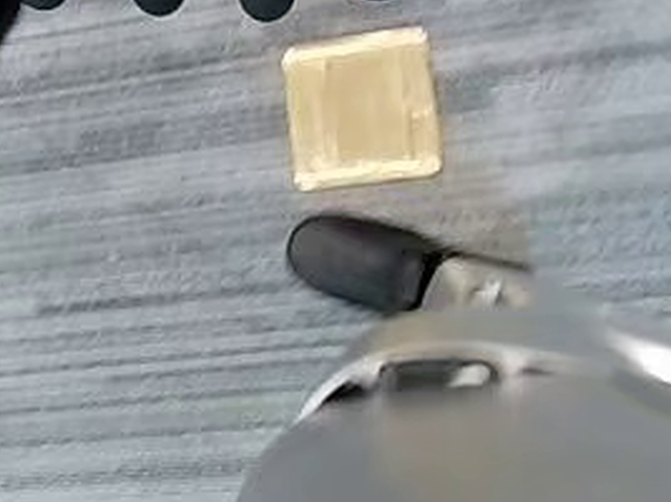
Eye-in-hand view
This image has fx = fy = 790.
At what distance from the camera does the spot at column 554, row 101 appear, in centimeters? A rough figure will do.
59 cm.
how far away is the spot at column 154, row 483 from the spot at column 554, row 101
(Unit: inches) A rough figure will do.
16 in.
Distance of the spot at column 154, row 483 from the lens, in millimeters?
604 mm.
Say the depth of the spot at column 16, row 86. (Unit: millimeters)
586 mm.
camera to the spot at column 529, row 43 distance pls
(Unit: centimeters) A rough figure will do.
58 cm.
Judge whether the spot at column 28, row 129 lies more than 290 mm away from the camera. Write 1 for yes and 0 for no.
1
